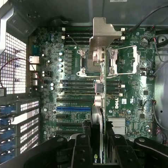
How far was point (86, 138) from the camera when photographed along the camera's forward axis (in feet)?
0.345

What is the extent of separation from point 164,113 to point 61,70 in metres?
0.283

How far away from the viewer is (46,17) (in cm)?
31.0

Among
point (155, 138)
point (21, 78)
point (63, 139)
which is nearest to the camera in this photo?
point (63, 139)

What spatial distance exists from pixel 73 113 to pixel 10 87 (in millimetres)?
156

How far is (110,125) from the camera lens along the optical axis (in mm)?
139

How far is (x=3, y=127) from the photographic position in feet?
0.780

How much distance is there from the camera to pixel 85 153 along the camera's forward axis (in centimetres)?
8.1

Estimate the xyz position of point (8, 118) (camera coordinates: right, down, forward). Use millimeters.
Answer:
(-133, 61, 248)

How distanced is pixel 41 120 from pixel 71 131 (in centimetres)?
8.2

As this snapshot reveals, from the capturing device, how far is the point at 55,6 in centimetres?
26.8

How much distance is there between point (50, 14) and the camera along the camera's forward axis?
0.301 m

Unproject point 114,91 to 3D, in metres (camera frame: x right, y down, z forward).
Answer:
(0.075, 0.018, 0.335)

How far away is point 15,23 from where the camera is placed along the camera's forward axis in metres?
0.249

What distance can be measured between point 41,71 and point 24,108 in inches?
4.46

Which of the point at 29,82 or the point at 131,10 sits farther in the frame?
the point at 29,82

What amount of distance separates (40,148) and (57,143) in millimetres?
12

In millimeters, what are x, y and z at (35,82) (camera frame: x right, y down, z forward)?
(-118, -5, 341)

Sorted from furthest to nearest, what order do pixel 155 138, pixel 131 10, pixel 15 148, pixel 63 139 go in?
pixel 155 138, pixel 131 10, pixel 15 148, pixel 63 139

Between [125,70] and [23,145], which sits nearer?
[23,145]

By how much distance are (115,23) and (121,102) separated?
0.191 metres

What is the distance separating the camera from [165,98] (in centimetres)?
34.1

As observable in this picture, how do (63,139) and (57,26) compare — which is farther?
(57,26)
